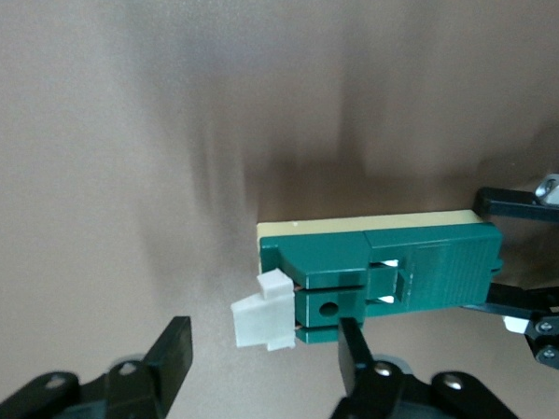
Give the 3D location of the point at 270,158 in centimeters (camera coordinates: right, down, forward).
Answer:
(-0.4, -2.5, 17.4)

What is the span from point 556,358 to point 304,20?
0.223 m

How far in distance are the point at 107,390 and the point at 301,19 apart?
15.3cm

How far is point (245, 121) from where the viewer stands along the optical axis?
0.166m

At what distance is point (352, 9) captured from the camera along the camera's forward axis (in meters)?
0.151

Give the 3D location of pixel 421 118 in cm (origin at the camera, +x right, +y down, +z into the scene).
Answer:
(6.8, -4.4, 17.3)

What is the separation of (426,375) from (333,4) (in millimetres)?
238

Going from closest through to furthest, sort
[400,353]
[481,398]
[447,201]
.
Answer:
[481,398], [447,201], [400,353]

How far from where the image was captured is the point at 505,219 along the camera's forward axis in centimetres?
20.3

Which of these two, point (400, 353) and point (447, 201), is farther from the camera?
point (400, 353)

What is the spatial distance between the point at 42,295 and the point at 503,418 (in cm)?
21.2

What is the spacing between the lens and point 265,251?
166 mm

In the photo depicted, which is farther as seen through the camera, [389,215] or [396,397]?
[389,215]

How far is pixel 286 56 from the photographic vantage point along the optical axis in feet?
0.511

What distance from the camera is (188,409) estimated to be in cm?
23.9

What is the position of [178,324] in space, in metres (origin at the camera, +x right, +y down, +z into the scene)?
(-0.043, 0.049, 0.154)

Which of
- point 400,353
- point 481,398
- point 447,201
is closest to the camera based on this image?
point 481,398

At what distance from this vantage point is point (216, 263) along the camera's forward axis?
195 mm

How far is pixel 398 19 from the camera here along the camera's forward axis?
0.504 ft

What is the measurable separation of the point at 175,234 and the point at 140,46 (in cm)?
8.9

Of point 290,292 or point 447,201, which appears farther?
point 447,201

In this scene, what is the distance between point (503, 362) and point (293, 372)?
149mm

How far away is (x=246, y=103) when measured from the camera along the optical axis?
0.162 metres
